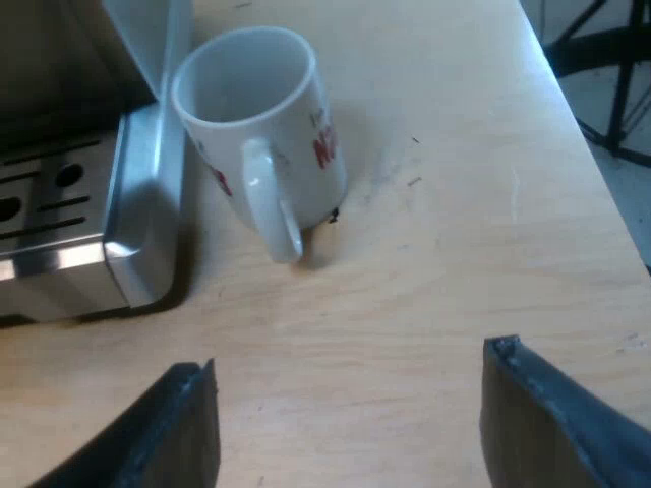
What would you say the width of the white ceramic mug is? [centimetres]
7.7 centimeters
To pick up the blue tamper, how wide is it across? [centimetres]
There isn't a blue tamper in this view.
